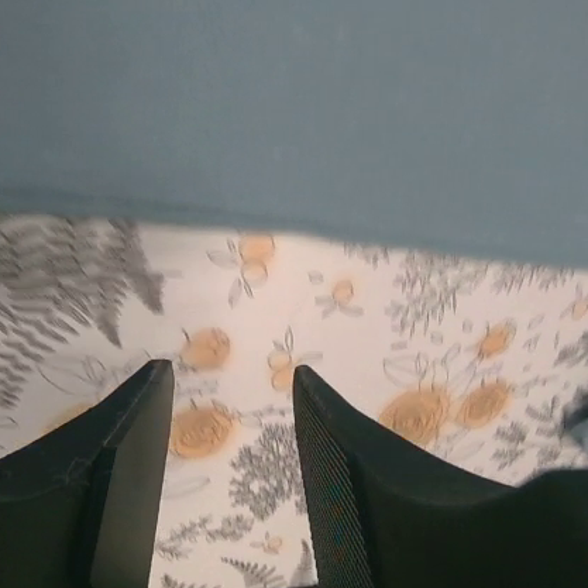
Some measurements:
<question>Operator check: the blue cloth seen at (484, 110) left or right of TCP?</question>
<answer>right</answer>
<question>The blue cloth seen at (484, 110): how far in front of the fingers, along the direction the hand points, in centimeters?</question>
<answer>9.7</answer>
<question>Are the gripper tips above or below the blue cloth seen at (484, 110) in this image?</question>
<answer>below</answer>
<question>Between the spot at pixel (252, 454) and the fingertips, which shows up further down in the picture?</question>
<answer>the spot at pixel (252, 454)</answer>
